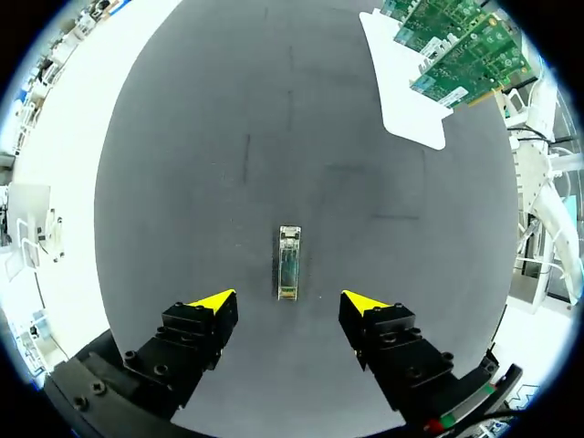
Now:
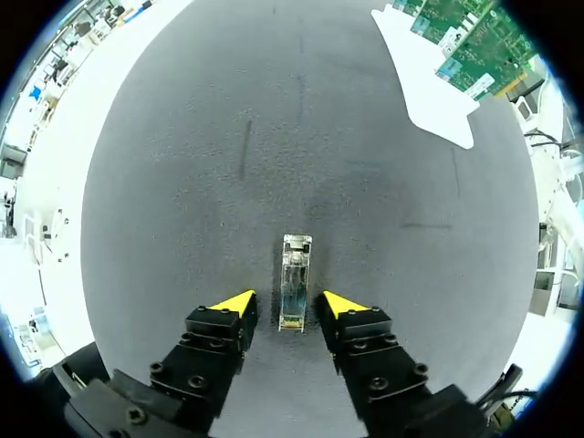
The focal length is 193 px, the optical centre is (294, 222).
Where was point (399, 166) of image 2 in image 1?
[374, 167]
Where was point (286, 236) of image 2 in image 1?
[281, 227]
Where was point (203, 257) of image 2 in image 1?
[211, 247]
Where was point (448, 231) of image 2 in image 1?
[418, 221]
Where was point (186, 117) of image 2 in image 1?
[188, 123]
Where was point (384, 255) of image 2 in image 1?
[361, 241]
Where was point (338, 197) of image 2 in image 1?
[322, 194]
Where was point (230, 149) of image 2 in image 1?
[231, 154]
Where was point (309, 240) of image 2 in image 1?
[299, 230]
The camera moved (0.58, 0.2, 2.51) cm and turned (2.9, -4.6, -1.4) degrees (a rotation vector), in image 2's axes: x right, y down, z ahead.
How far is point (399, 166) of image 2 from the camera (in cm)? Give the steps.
Same point in image 1: (374, 167)
Lens distortion: too large to triangulate
Depth by eye ≈ 11.1 cm
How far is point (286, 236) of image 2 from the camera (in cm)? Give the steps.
Same point in image 1: (281, 227)
Lens distortion: small
Without the rotation = (281, 227) rotated by (-2.9, 4.6, 1.4) degrees = (296, 237)
Disparity in x = 296 - 286 = 10 px
Pixels from centre = 296 - 294 = 2 px
Depth = (focal length * move right - pixels from centre * move ahead) / disparity = (193 * 0.58 - 2 * 2.51) / 10 = (111.94 - 5.02) / 10 = 106.92 / 10 = 10.7 cm
